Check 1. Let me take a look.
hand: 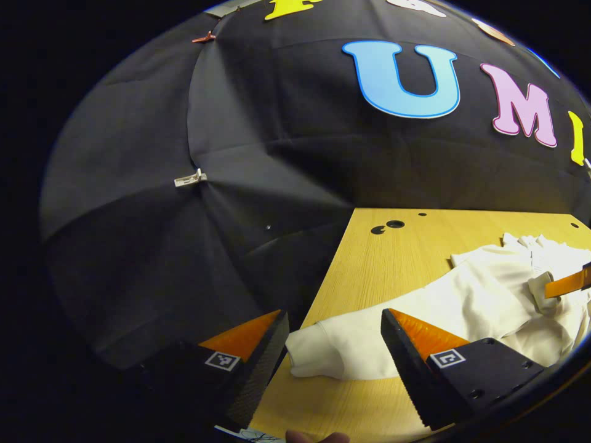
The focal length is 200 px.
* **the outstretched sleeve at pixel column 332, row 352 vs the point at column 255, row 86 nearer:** outstretched sleeve at pixel column 332, row 352
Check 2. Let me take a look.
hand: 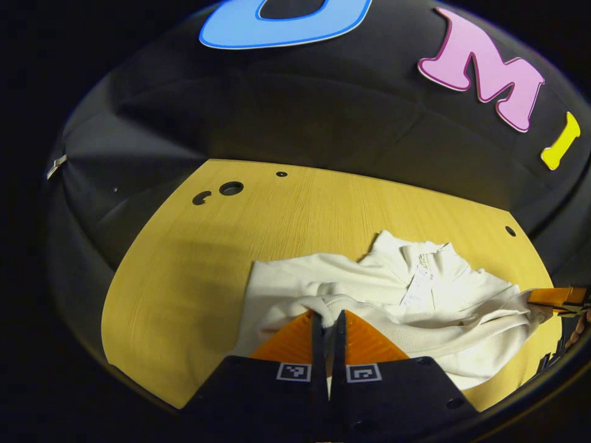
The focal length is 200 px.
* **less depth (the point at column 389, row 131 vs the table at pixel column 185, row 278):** table at pixel column 185, row 278
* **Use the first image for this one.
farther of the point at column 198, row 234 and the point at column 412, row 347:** point at column 198, row 234
